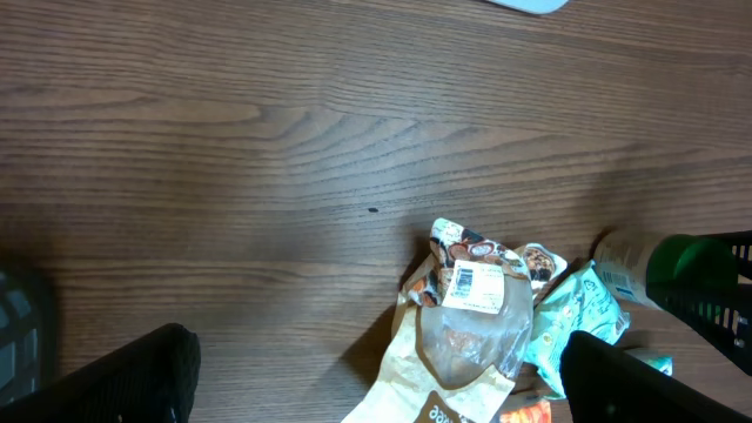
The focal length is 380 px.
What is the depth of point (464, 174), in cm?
33.9
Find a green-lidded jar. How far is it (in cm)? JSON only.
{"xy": [643, 259], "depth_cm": 32.6}
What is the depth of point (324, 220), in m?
0.314
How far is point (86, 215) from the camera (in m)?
0.276
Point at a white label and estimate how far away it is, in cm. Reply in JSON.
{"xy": [476, 287], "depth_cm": 28.9}
